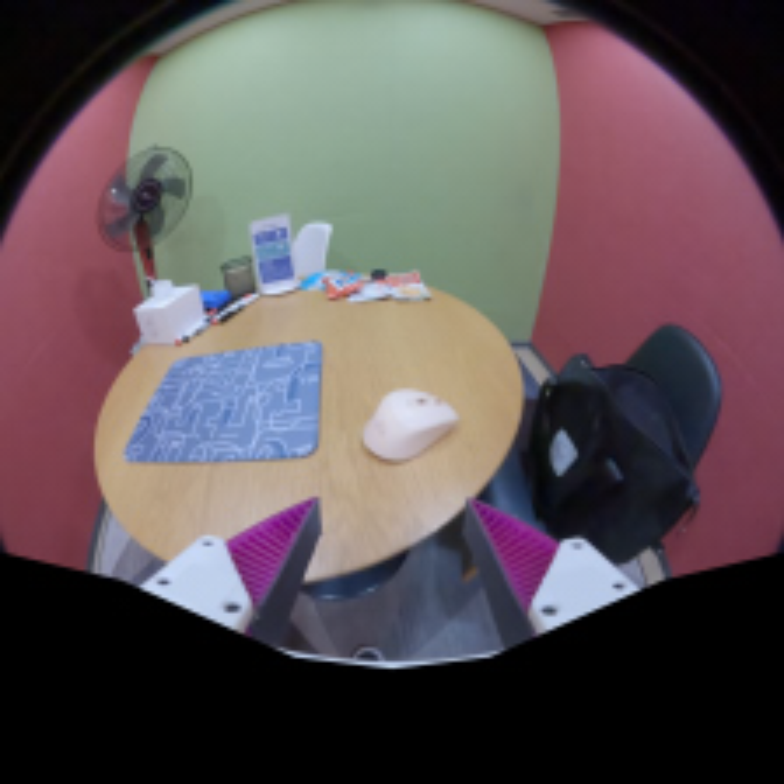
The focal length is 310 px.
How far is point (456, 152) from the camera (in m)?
1.109
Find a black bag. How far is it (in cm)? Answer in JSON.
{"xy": [607, 460], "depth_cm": 38.3}
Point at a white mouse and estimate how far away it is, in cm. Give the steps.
Pixel: (404, 421)
Endpoints: (377, 453), (434, 396)
Size in the image = √((434 − 377)² + (453 − 396)²) = 81 px
Real size ≈ 8.8 cm
Depth = focal length × real size / size in the image = 310 × 8.8 / 81 = 33.7 cm
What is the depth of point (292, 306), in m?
0.650
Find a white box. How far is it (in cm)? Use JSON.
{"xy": [169, 313], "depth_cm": 50.1}
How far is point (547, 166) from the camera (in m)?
1.137
